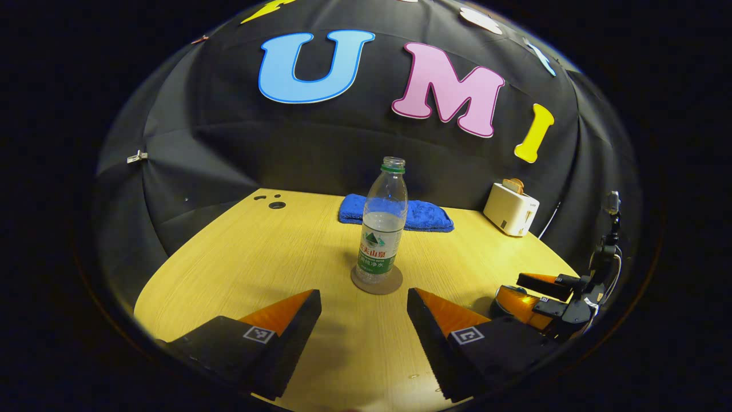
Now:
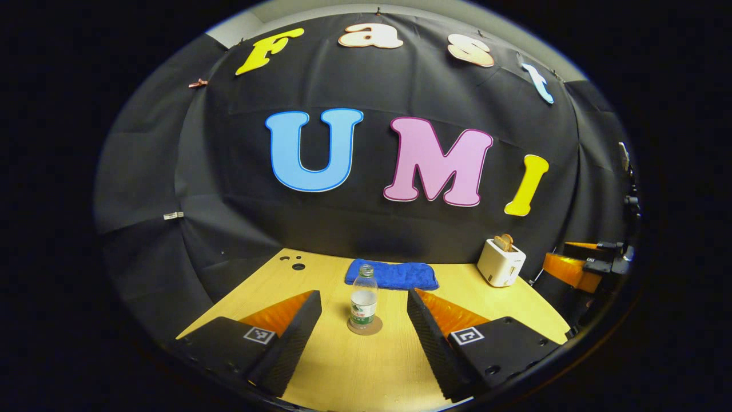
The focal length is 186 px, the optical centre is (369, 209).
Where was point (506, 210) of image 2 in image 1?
[516, 152]
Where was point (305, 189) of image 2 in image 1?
[296, 101]
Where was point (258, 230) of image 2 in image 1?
[231, 167]
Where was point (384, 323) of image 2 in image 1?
[404, 275]
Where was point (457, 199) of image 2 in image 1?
[471, 126]
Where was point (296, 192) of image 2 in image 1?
[284, 108]
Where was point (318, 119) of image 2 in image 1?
[323, 38]
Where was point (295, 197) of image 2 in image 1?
[281, 117]
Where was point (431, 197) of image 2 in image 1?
[445, 118]
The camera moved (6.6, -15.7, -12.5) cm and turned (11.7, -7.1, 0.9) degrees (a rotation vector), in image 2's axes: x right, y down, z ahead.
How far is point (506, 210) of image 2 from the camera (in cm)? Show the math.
Same point in image 1: (516, 152)
Lens distortion: too large to triangulate
Depth by eye: about 61.0 cm
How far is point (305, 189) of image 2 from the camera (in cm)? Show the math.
Same point in image 1: (296, 101)
Lens distortion: too large to triangulate
Depth by eye: about 59.3 cm
